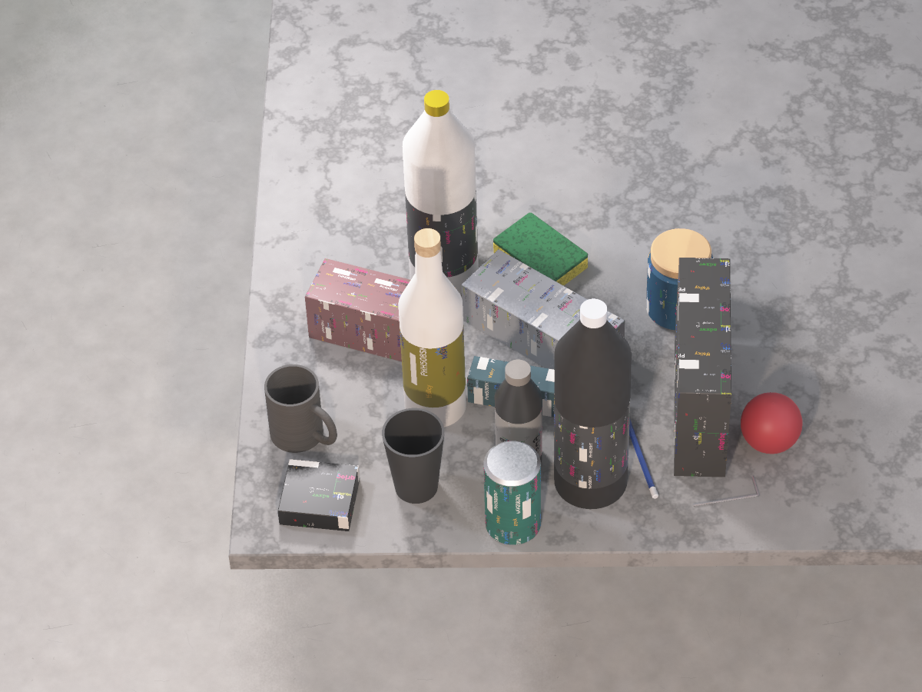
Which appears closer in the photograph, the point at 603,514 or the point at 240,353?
the point at 603,514

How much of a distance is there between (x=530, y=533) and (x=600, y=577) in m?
0.79

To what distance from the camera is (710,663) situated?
396.7 centimetres

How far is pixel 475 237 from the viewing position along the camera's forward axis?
352.4 cm

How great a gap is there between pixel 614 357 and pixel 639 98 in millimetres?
721

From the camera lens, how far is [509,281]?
3.49 metres

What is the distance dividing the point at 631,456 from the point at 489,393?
0.629ft

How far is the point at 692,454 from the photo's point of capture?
3.34 m

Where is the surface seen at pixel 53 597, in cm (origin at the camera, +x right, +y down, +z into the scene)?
(-59.1, 36.3, 407.0)

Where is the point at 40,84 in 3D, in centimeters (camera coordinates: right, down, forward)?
(-71.3, -44.2, 476.2)

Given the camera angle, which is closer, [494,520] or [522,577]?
[494,520]

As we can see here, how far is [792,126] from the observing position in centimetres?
374.8

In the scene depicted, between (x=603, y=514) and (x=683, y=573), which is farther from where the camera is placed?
(x=683, y=573)

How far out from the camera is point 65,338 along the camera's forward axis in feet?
14.41

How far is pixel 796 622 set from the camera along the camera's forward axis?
4009 millimetres

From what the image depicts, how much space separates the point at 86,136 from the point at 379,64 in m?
0.98

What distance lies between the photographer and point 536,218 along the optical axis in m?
3.61
